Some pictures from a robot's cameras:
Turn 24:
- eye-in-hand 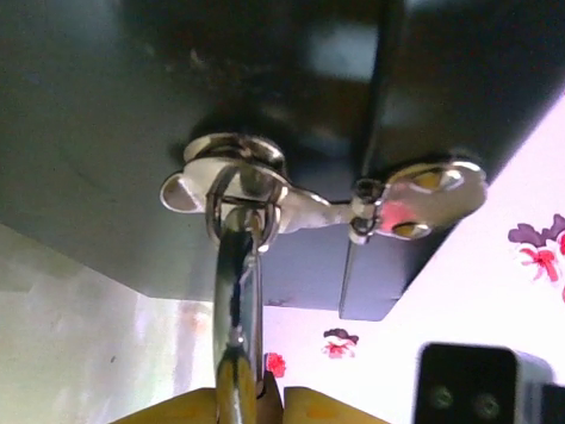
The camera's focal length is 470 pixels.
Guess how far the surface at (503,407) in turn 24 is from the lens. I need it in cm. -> 16.2 centimeters
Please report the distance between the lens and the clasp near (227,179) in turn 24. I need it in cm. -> 6.9 centimeters
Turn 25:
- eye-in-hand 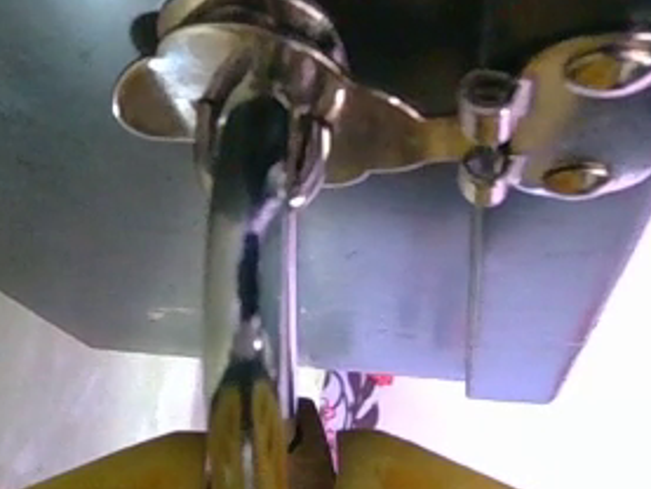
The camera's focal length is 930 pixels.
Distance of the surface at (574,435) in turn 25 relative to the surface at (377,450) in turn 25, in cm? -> 55.1 centimeters
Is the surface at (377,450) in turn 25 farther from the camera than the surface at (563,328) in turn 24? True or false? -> false
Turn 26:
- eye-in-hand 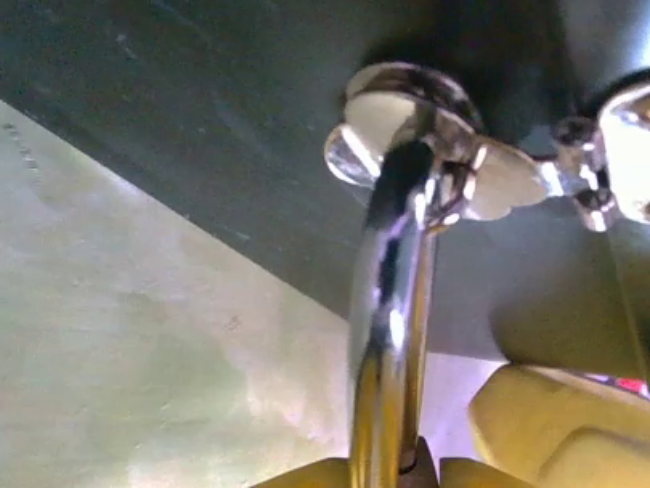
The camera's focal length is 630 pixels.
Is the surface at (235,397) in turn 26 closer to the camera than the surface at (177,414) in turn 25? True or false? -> true
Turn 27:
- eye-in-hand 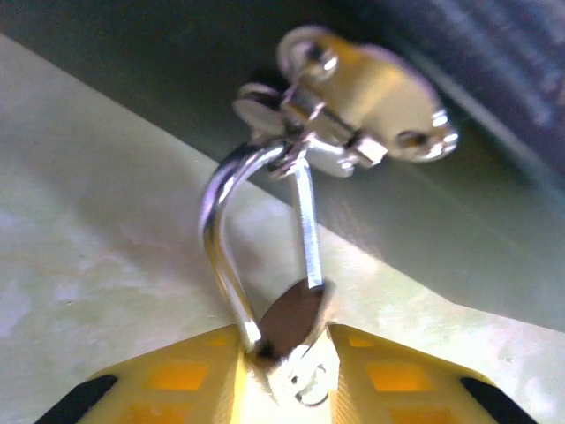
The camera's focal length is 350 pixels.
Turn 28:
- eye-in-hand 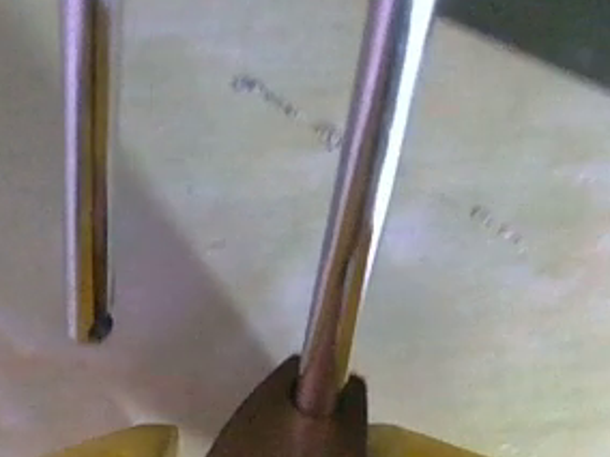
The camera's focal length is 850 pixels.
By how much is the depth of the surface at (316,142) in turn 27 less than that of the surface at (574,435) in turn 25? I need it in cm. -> 54.2 centimeters
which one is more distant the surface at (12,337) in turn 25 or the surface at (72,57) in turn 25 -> the surface at (12,337) in turn 25
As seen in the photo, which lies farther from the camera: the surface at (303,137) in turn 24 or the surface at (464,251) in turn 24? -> the surface at (464,251) in turn 24
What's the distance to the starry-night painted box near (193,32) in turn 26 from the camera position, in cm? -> 6.2 centimeters
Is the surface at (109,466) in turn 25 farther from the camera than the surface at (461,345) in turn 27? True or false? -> false
